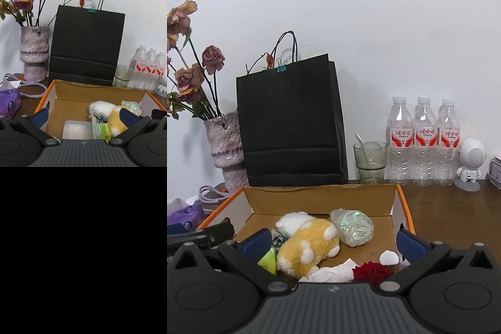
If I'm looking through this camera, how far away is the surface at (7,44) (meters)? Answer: Approx. 0.492 m
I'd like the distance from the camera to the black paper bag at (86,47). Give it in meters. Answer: Approx. 0.387 m
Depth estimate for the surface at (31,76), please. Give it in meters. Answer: Approx. 0.439 m
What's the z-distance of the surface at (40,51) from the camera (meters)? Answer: Approx. 0.399 m
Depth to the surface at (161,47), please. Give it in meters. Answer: Approx. 0.464 m
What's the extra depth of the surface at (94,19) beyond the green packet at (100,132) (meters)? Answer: Approx. 0.169 m
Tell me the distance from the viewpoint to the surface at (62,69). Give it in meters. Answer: Approx. 0.416 m
